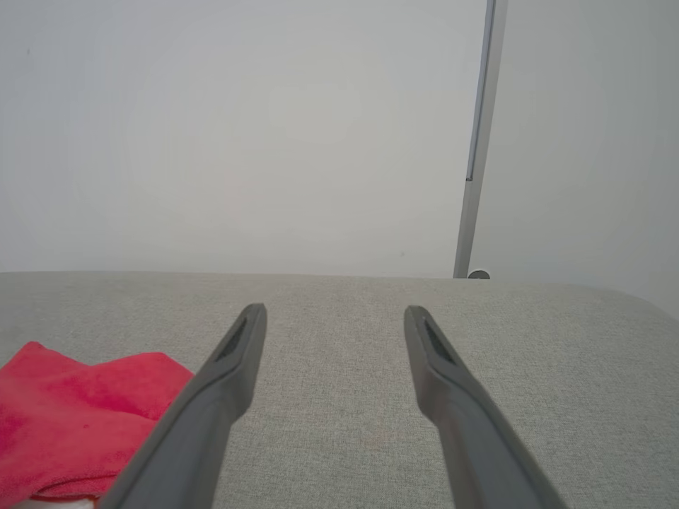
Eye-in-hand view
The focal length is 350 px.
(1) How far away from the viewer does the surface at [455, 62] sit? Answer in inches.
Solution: 21.1 inches.
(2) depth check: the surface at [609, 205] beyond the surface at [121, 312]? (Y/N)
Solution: Y.
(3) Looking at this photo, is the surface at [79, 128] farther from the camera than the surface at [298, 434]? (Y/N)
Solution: Y.
